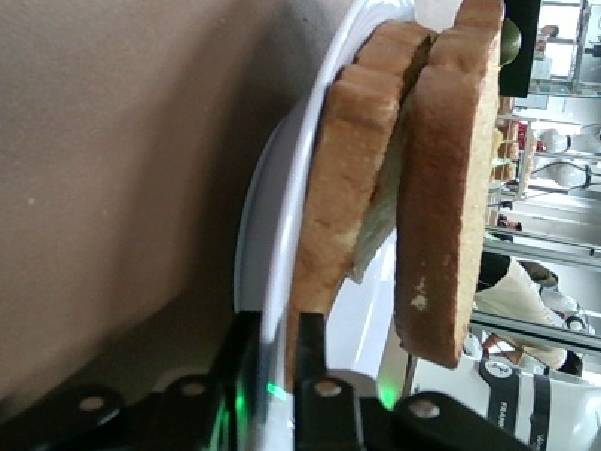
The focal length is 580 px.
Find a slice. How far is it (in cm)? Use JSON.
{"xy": [451, 118], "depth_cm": 16.3}
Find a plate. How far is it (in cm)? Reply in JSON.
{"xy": [359, 323], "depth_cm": 29.6}
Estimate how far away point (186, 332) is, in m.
0.174
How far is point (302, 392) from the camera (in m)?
0.118
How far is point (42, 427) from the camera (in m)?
0.103
